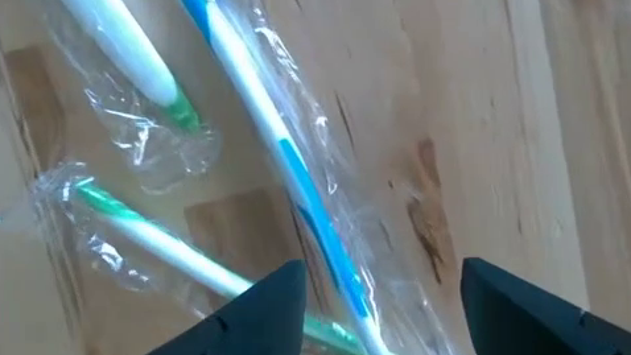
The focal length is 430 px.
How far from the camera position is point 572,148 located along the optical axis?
0.455ft

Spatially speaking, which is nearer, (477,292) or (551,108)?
(477,292)

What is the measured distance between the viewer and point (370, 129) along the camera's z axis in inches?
5.65

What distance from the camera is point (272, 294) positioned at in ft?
0.27

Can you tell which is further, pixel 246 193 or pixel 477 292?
pixel 246 193

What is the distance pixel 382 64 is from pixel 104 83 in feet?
0.30

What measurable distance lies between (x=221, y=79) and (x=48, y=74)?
5.8 centimetres

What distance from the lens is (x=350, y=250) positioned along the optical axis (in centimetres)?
14.6

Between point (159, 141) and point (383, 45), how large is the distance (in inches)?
3.18

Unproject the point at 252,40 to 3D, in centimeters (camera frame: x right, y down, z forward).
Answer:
(-2.0, -4.5, 14.5)

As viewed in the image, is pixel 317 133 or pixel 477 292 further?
pixel 317 133

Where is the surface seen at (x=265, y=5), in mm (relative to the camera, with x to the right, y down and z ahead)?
(-16, -56, 144)

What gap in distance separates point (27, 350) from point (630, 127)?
0.23 meters

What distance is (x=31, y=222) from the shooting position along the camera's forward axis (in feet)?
0.51

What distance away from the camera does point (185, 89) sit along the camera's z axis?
0.15m

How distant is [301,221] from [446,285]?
0.182 feet

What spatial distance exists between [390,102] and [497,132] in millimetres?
38

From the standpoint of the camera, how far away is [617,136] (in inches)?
5.41

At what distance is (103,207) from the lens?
0.15 meters

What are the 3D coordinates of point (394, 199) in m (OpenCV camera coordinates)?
(0.027, 0.008, 0.144)

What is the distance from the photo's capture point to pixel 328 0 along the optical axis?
0.14m
